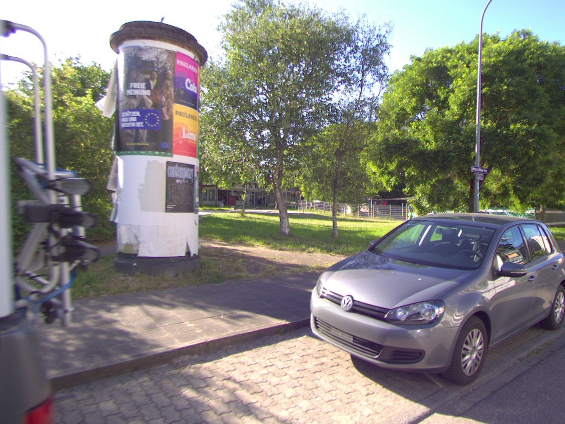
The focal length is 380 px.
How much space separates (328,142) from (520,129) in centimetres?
666

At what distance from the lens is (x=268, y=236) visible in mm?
12676

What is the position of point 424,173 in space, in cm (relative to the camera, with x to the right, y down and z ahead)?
(585, -152, 1513)

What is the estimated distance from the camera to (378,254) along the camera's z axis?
4.44 m

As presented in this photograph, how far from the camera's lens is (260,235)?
13042mm

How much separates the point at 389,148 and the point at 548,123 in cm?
558

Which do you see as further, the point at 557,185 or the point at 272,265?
the point at 557,185

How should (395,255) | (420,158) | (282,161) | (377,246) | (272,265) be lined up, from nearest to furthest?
(395,255), (377,246), (272,265), (282,161), (420,158)

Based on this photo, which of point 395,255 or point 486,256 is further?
point 395,255

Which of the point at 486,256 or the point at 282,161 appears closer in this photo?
the point at 486,256

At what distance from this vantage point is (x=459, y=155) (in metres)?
13.1

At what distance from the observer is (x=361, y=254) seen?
15.0 ft

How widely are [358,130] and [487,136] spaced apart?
15.0ft

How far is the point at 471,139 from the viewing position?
1323cm

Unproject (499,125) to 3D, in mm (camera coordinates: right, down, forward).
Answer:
(7884, -3017, 13189)

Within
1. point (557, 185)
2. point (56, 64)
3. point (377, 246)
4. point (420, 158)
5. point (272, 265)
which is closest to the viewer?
point (56, 64)

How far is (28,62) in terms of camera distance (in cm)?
235

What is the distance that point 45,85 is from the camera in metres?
2.39

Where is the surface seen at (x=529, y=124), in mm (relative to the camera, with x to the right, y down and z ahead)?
(8430, -2846, 12319)

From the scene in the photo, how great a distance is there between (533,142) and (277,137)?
8.65 metres

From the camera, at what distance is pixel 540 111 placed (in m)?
12.4

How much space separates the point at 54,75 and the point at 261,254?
745 centimetres

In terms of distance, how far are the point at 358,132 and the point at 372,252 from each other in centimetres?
1000
